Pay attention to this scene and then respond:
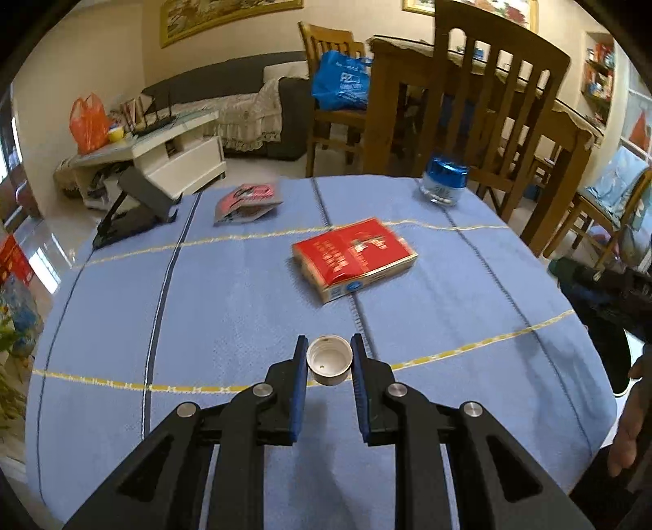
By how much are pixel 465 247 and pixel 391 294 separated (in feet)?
0.416

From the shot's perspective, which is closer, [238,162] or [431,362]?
[431,362]

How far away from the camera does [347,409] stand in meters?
0.140

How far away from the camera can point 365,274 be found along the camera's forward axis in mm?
196

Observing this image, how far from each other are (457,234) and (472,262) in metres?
0.048

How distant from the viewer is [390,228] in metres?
0.265

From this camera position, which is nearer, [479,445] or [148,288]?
[479,445]

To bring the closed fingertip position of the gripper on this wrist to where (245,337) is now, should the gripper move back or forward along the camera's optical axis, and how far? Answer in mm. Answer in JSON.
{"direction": "forward", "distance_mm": 40}

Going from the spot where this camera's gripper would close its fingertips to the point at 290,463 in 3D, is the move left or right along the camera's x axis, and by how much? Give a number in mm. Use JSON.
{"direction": "left", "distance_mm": 21}

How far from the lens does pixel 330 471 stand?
11.3 cm

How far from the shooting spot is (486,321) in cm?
18.6

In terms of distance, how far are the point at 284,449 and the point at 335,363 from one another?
66 millimetres

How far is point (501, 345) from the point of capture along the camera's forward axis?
0.554ft

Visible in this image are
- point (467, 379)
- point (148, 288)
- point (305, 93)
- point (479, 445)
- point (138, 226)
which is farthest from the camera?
point (305, 93)

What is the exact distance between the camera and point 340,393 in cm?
14.7

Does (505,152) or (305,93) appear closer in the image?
(505,152)

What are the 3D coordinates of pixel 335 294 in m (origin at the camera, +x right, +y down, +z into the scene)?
(0.006, 0.010, 0.193)

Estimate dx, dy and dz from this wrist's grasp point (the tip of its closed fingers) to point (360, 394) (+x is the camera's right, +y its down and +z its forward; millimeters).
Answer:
(12, 6, -47)

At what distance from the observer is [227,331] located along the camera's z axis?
17.3 cm

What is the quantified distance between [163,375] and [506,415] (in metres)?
0.250

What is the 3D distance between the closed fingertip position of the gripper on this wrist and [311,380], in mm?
38

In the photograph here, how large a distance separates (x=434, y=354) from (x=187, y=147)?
1441 millimetres

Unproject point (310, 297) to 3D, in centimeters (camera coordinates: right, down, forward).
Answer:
(-1.4, 1.3, 19.8)

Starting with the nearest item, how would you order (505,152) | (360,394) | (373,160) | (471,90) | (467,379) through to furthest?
(360,394) < (467,379) < (471,90) < (505,152) < (373,160)

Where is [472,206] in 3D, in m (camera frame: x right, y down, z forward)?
(0.223, -0.116, 0.328)

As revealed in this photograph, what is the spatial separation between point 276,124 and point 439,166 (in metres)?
1.384

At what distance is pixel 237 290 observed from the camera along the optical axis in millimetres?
200
